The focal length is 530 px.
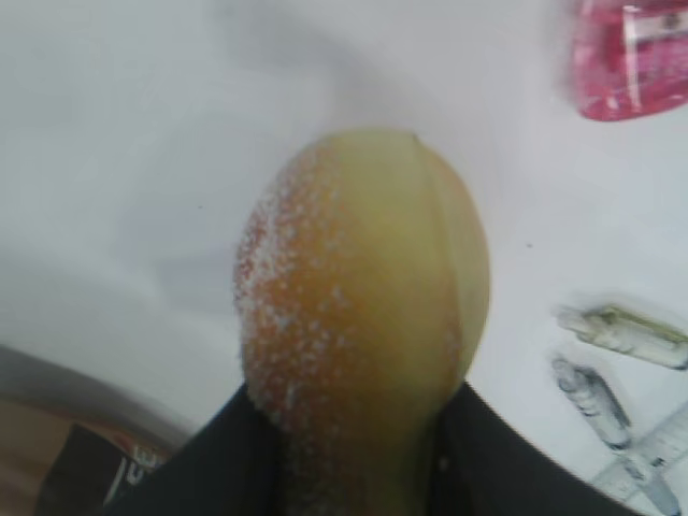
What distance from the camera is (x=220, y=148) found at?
0.14m

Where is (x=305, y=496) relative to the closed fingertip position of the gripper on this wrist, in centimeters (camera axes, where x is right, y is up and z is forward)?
(-0.8, -0.8, -3.9)

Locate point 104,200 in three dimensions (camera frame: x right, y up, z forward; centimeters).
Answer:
(-6.6, 1.1, 14.5)

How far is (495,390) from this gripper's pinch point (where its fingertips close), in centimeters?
10.6

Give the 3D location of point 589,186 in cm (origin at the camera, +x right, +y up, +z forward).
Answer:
(7.5, 1.6, 16.4)

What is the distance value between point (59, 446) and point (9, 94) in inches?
3.90

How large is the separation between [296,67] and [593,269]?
0.397ft

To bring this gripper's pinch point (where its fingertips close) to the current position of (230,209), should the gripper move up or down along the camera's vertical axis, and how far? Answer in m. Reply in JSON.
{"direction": "up", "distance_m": 0.041}

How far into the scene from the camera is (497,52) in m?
0.14

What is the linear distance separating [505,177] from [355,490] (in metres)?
0.11

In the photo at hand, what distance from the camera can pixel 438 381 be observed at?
8.1 cm

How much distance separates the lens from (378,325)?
76 millimetres

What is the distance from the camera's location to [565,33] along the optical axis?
5.46 inches

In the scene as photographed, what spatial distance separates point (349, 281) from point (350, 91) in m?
0.08

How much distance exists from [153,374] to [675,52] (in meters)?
0.18

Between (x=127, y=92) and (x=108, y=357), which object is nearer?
(x=127, y=92)

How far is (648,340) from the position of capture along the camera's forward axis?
195 mm

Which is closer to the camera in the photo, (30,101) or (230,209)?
(30,101)

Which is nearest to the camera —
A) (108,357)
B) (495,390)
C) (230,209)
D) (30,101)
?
(30,101)

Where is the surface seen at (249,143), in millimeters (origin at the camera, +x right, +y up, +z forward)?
(-26, 26, 142)

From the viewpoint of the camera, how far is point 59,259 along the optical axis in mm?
153

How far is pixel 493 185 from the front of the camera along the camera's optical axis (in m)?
0.16

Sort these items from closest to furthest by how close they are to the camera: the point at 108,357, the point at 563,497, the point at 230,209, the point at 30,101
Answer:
the point at 563,497
the point at 30,101
the point at 230,209
the point at 108,357

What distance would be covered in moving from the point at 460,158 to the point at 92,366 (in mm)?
134

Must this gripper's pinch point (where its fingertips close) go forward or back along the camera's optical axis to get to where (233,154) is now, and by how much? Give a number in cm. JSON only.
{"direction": "forward", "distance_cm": 2.3}

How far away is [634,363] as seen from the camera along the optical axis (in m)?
0.21

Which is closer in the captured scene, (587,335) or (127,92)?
(127,92)
